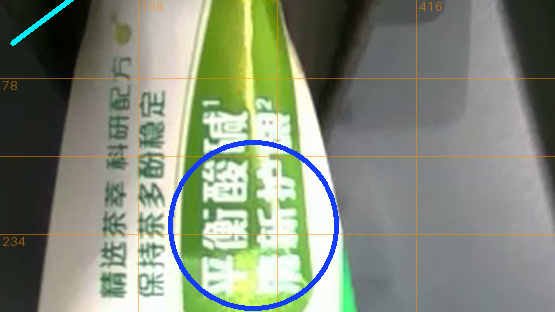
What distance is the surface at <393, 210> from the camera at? about 14.8 centimeters
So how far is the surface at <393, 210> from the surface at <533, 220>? about 2.8 centimeters
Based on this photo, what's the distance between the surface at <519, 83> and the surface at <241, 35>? about 8.6 centimeters
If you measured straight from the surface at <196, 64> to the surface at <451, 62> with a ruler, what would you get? about 8.6 centimeters
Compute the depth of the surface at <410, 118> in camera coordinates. about 14.5 centimeters
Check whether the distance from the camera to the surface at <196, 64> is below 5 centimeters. no
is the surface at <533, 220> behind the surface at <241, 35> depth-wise yes
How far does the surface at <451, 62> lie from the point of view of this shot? about 14.3 centimeters
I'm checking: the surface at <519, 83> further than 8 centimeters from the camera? yes
